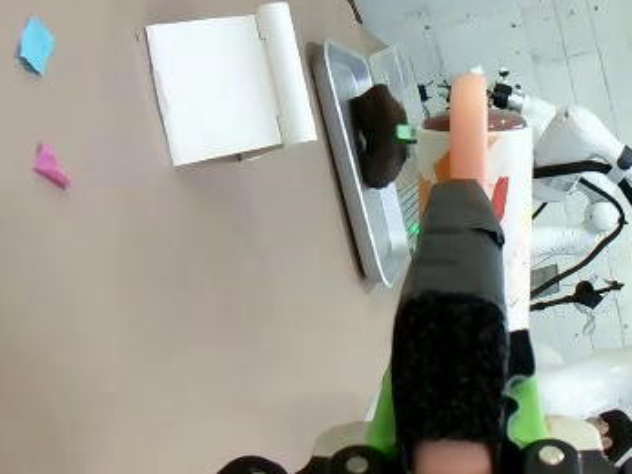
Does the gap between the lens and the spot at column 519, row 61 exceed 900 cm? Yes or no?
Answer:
no
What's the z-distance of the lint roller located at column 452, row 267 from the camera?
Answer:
9.6 cm
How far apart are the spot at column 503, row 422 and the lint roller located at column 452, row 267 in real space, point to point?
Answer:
2.6 cm
